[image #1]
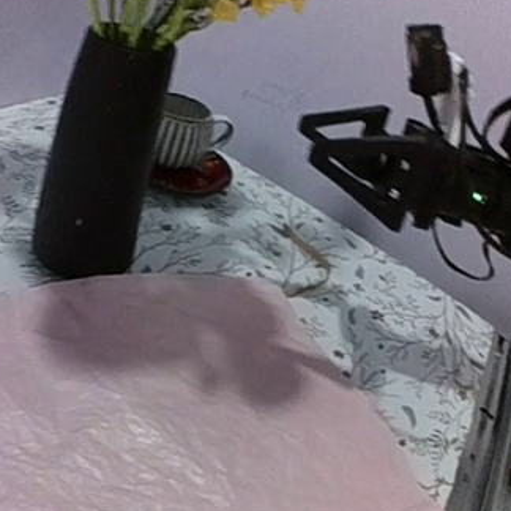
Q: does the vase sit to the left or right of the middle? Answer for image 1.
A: Left
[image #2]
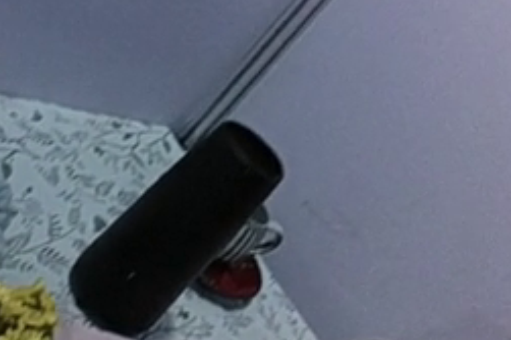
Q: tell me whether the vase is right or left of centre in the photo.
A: Left
